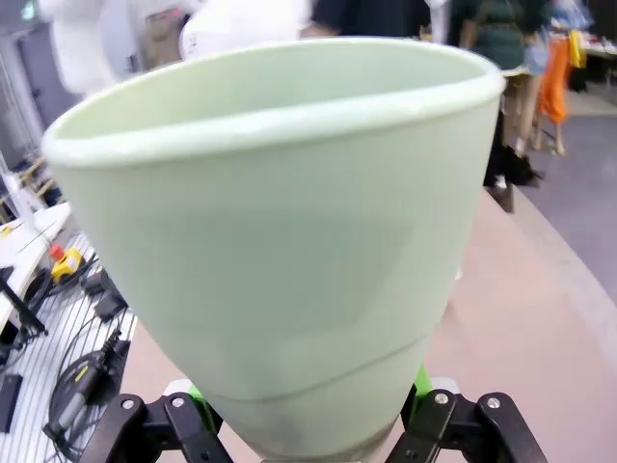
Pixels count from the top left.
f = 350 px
<question>How far is point <165, 381> away from point <142, 17>, in m? Number only.</question>
<answer>3.86</answer>
<question>What is the depth value of point <575, 282>, in m? Number only.</question>
<answer>1.32</answer>
<question>What's the camera's distance to point <125, 382>, in m? Number only.</question>
<answer>0.38</answer>
<question>Quick one: depth of point <593, 208>, in m? Number only.</question>
<answer>1.67</answer>
<question>Which is closer: point <142, 17>, point <165, 381>?</question>
<answer>point <165, 381></answer>
